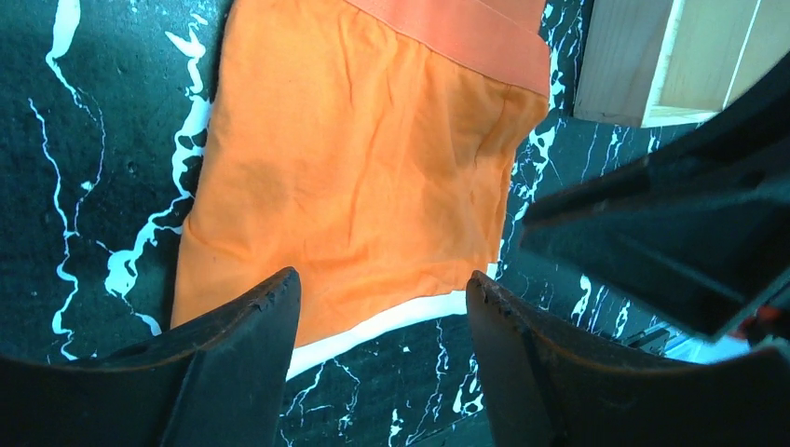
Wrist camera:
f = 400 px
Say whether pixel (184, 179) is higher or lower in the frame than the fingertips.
Higher
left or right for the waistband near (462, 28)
Right
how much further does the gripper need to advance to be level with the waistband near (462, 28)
0.117 meters
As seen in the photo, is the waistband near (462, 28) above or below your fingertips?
Above
